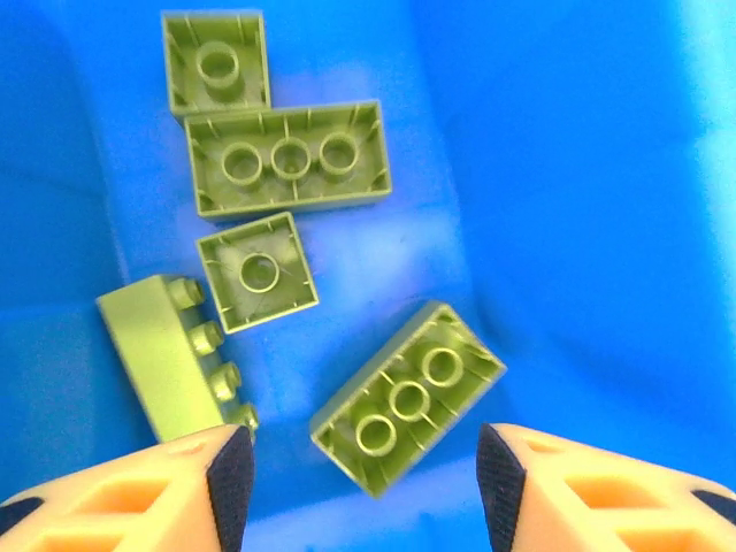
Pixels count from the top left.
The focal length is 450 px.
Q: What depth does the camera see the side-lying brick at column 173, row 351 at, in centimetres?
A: 13.2 cm
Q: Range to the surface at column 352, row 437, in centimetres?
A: 15.5 cm
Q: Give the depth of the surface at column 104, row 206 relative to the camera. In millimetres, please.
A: 158 mm
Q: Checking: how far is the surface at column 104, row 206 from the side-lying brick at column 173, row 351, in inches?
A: 2.5 in
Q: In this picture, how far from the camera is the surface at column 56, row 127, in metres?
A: 0.139 m
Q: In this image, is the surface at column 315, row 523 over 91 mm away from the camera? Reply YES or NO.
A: YES
